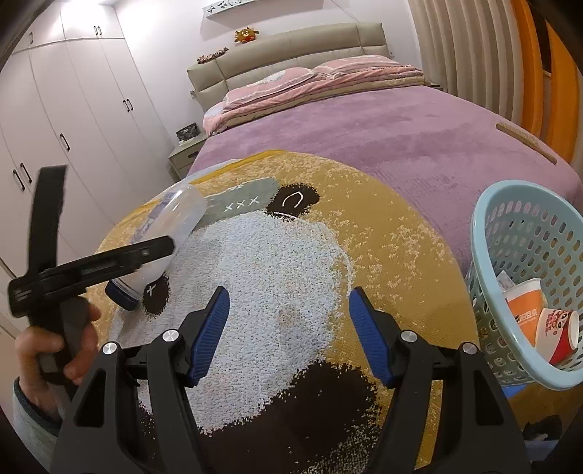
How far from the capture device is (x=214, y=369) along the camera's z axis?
137 millimetres

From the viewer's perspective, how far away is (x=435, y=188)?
460mm

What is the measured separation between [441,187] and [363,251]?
448 millimetres

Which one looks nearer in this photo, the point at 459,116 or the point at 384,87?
the point at 459,116

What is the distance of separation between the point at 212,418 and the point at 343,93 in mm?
1659

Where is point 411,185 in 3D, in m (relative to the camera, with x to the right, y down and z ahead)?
(0.297, -0.126, 0.489)

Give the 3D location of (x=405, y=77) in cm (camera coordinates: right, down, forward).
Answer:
(88.2, -123.1, 124.0)

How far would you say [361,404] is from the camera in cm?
9.6

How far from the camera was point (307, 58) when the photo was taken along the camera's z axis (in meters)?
1.536

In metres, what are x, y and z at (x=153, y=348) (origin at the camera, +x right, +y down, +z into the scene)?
(-0.052, 0.042, 0.066)

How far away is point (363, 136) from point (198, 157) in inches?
35.03

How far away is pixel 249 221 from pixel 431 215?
15.23 inches

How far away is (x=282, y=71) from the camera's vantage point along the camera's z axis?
4.505 feet

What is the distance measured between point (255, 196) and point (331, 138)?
25.71 inches

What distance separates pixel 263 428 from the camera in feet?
0.330

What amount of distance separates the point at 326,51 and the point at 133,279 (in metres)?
2.247

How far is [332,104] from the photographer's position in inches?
45.72

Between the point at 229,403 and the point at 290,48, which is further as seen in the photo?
the point at 290,48

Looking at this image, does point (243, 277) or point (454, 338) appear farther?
point (243, 277)

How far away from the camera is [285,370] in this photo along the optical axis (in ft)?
0.409

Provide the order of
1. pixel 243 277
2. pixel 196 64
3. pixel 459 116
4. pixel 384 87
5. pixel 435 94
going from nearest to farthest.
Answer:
pixel 243 277 < pixel 459 116 < pixel 435 94 < pixel 384 87 < pixel 196 64

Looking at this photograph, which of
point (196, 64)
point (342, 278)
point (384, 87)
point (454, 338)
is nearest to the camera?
point (454, 338)

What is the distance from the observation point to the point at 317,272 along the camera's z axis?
16.6cm
